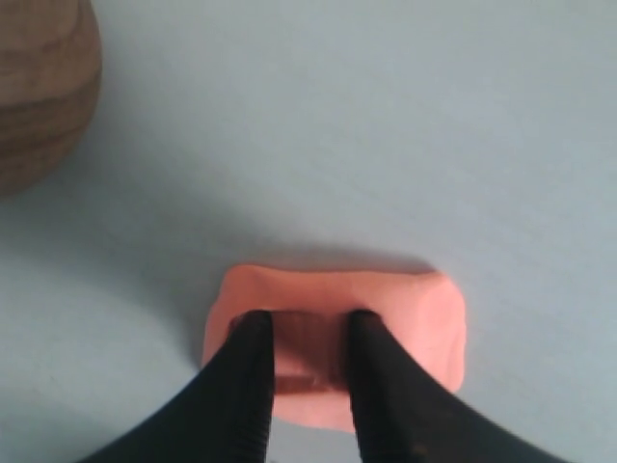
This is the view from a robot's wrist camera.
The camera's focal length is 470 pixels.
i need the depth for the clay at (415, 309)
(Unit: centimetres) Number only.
11.6
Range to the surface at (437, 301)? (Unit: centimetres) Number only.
11.9
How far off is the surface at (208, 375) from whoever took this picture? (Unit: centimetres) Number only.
8.5
